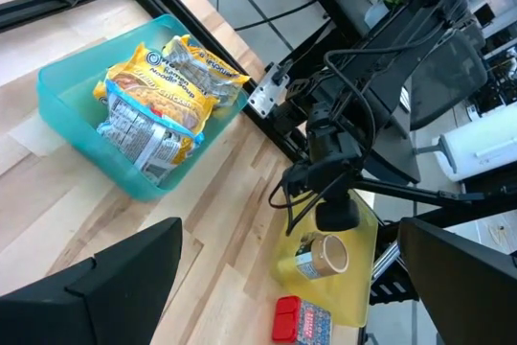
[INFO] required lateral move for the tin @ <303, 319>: right
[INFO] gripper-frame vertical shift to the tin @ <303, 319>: down by 29.6 cm
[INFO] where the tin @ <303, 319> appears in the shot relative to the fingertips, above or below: below
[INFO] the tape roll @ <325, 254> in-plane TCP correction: right by 7.4 cm; down by 19.9 cm
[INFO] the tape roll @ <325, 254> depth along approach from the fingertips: 27.9 cm
